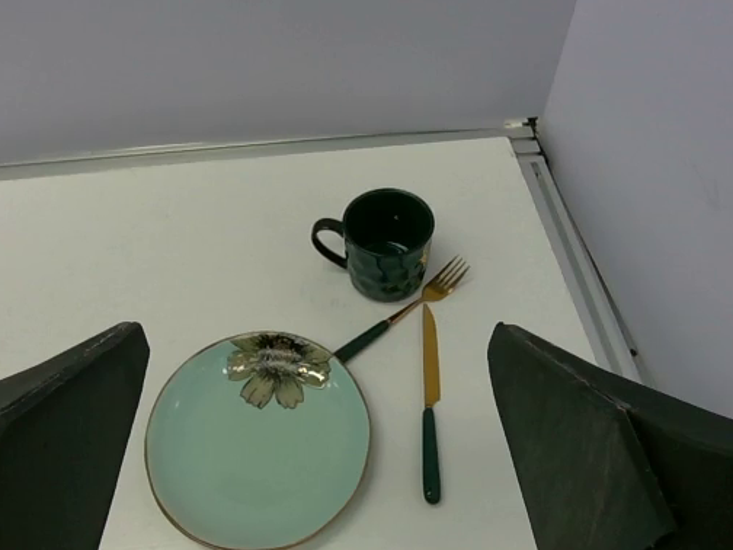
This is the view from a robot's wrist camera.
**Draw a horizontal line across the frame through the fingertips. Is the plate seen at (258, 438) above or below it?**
below

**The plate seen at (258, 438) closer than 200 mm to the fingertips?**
no

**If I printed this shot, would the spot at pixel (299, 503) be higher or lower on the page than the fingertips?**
lower

